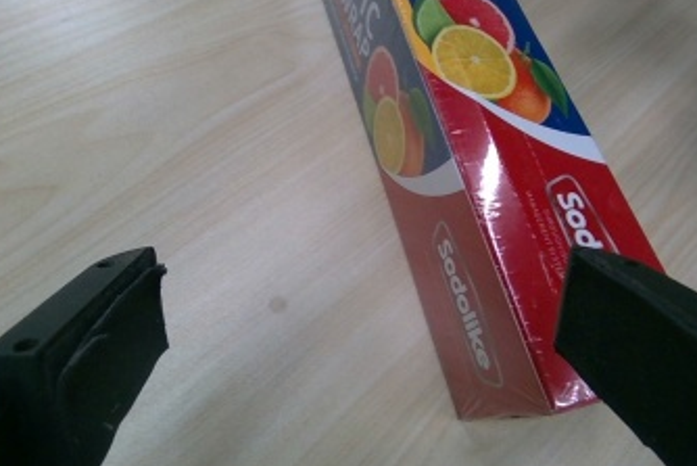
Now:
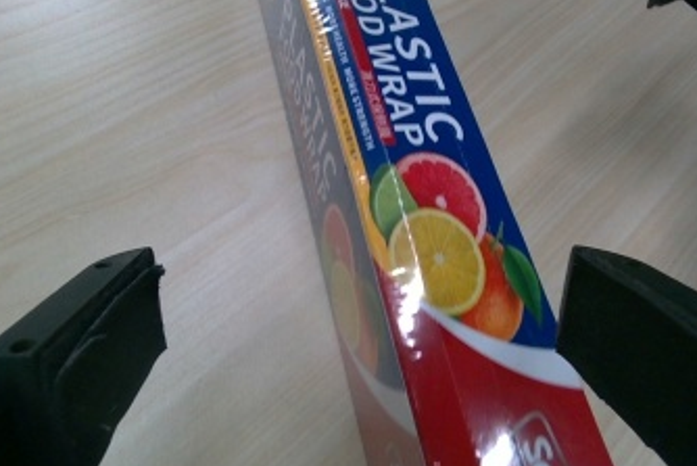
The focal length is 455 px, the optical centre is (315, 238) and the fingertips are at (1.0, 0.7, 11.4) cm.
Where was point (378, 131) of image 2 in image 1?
out of view
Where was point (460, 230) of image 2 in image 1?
[492, 43]
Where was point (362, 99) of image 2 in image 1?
out of view
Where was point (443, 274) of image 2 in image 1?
[480, 71]
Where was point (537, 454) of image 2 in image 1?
[570, 204]
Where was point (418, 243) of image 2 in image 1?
[457, 47]
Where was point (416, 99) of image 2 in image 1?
out of view
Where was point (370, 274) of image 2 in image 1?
[416, 79]
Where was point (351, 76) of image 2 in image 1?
out of view
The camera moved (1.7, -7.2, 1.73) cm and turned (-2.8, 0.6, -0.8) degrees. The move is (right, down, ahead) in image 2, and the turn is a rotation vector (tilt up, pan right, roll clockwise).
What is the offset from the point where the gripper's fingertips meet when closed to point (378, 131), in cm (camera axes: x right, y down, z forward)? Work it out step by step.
Same point in image 1: out of view, so can't triangulate
Depth ≈ 14.2 cm
Right of the camera = (x − centre x) × depth / focal length = (378 − 315) × 14.2 / 455 = 2.0 cm
Down from the camera = (y − centre y) × depth / focal length = (131 − 238) × 14.2 / 455 = -3.3 cm
From the fingertips = (right, down, depth) − fingertips = (2.0, -3.3, 14.2) − (1.0, 0.7, 11.4) = (1.0, -4.0, 2.8) cm
Between the fingers? no
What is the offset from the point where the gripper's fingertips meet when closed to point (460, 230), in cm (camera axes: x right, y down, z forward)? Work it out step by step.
Same point in image 1: (492, 43)
Lens distortion: small
With the camera's turn undone = (492, 43) rotated by (2.8, -0.6, 0.8) degrees = (493, 19)
Parallax in y = 19 − 230 = -211 px
Pixels from centre = 19 − 238 = -219 px
Depth = (focal length × move down − pixels from centre × move ahead) / parallax = (455 × (-7.2) − (-219) × 1.73) / (-211) = (-3276 − (-378.87)) / (-211) = -2897.13 / (-211) = 13.7 cm
Right of the camera = (x − centre x) × depth / focal length = (460 − 315) × 13.7 / 455 = 4.4 cm
Down from the camera = (y − centre y) × depth / focal length = (230 − 238) × 13.7 / 455 = -0.2 cm
From the fingertips = (right, down, depth) − fingertips = (4.4, -0.2, 13.7) − (1.0, 0.7, 11.4) = (3.4, -0.9, 2.3) cm
Between the fingers? no
